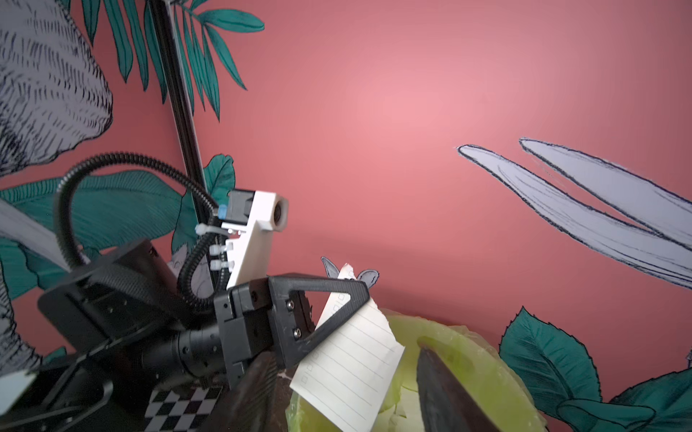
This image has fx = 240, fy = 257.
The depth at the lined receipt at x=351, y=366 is 19cm.
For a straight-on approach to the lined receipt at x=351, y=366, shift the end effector 1cm right and 9cm down.
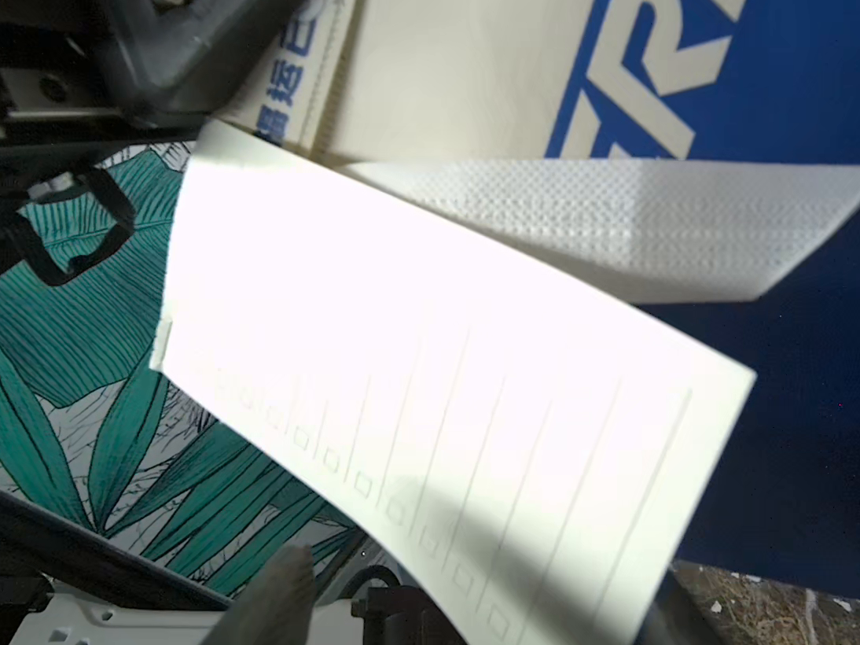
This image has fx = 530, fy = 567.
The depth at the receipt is 10cm.
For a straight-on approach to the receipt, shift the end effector 0cm left and 2cm up.
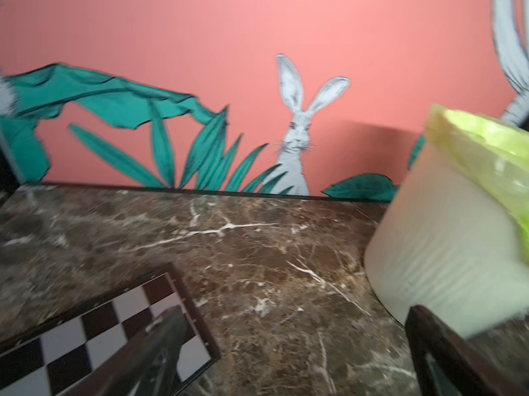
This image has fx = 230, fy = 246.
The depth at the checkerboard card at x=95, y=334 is 25cm.
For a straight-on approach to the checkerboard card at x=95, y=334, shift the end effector 22cm left and 16cm down.
